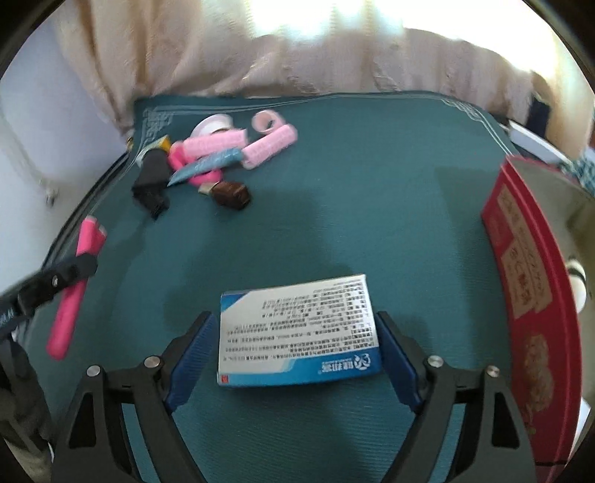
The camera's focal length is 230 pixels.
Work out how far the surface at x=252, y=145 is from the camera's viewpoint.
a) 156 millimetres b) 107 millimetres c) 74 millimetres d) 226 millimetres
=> d)
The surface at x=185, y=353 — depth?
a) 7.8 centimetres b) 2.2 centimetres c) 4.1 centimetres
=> a)
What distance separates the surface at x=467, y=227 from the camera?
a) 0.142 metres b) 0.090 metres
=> a)
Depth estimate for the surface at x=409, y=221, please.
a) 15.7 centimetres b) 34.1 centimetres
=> a)
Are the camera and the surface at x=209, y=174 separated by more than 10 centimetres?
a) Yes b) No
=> a)
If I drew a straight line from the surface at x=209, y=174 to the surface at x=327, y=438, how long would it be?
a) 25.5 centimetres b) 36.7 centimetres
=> a)
